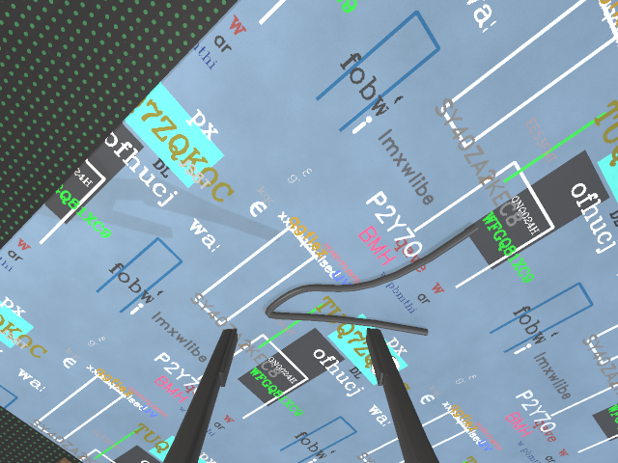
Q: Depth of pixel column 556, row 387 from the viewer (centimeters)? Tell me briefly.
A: From the lens, pixel column 556, row 387 is about 28.0cm away.
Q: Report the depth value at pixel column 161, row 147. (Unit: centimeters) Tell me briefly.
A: Relative to the camera, pixel column 161, row 147 sits at a depth of 21.8cm.
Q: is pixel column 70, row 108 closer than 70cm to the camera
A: no
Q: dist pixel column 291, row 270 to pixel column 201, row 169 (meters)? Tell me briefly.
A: The real-world distance between pixel column 291, row 270 and pixel column 201, row 169 is approximately 0.102m.
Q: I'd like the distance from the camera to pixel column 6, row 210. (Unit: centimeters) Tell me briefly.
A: The camera sees pixel column 6, row 210 at a depth of 102.0cm.
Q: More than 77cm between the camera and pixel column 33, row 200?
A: yes
